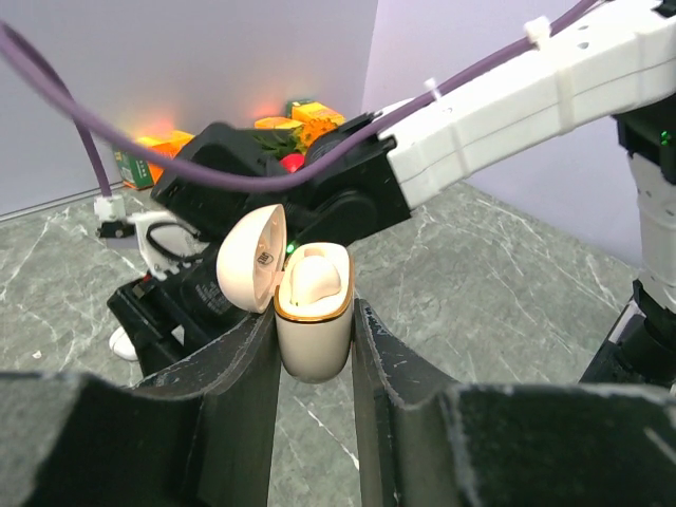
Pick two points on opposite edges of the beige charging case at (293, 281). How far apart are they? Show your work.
Real size ≈ 5.1 cm
Opposite edges: (241, 219), (349, 349)
Size in the image = √((349 - 241)² + (349 - 219)²) = 169 px
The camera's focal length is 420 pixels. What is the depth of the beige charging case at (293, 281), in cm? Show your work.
Depth = focal length × real size / size in the image = 420 × 5.1 / 169 = 12.7 cm
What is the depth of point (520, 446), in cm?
3.1
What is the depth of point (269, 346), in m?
0.11
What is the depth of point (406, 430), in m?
0.05
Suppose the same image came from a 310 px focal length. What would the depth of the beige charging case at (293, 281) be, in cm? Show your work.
Depth = focal length × real size / size in the image = 310 × 5.1 / 169 = 9.4 cm
